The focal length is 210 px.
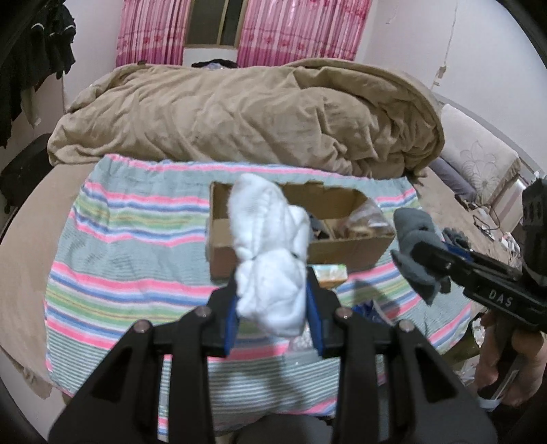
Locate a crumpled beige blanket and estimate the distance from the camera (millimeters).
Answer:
(239,115), 427 millimeters

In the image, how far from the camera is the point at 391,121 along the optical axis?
1.498 ft

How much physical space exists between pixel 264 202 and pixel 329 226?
0.267m

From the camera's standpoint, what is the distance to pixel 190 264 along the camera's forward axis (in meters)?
0.256

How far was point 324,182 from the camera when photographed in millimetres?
453

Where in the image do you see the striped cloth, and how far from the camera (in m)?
(136, 239), 0.276 m

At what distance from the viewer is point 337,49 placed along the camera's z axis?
6.533 ft

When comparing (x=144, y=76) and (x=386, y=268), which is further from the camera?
(x=144, y=76)

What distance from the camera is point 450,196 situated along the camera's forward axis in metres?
0.773

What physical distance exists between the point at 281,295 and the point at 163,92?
1.986ft

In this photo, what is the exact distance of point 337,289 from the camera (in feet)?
0.894

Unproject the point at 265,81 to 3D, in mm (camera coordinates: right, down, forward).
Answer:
(-20, -421, 533)

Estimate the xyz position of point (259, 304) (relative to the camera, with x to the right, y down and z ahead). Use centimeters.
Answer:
(-0.5, 3.7, 8.7)

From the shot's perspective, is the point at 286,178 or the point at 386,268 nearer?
the point at 386,268

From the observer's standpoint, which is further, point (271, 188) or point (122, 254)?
point (122, 254)

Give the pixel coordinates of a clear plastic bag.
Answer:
[368, 218]

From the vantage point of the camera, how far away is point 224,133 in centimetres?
42.2

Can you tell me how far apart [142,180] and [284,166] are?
0.976 feet

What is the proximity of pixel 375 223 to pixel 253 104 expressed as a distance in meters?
0.365

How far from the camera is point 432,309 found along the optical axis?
27.9 centimetres
